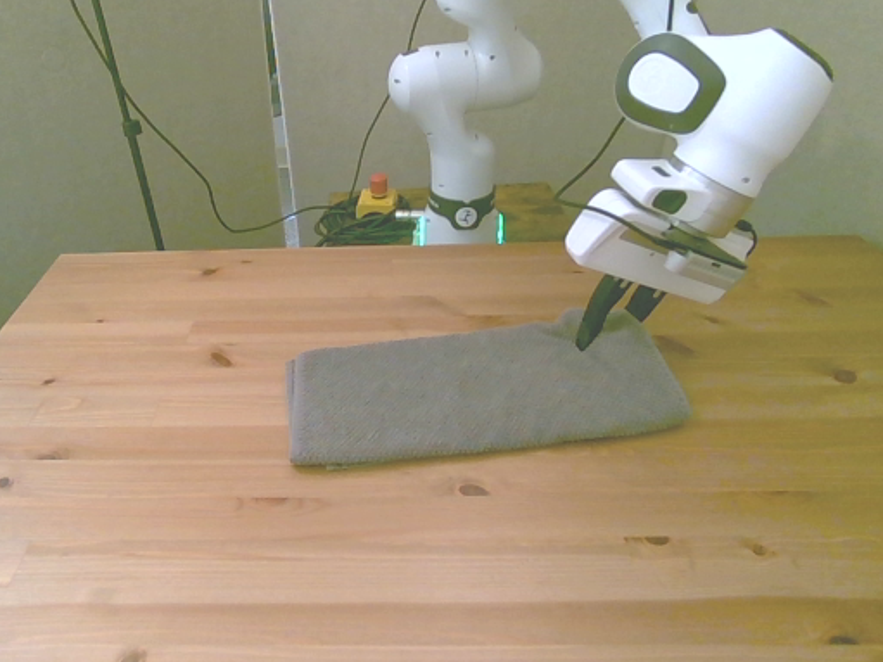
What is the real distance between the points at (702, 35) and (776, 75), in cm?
8.5
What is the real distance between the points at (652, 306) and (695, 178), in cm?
15.5
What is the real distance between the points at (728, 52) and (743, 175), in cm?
11.1
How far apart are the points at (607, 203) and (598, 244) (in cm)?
4.0
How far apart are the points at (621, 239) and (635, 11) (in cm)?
29.3
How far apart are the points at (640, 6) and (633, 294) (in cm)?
32.4
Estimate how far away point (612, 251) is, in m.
0.67
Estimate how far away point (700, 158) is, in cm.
63.1
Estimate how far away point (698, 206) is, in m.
0.63
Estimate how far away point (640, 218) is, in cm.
64.5
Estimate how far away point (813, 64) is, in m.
0.58
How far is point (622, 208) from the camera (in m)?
0.64
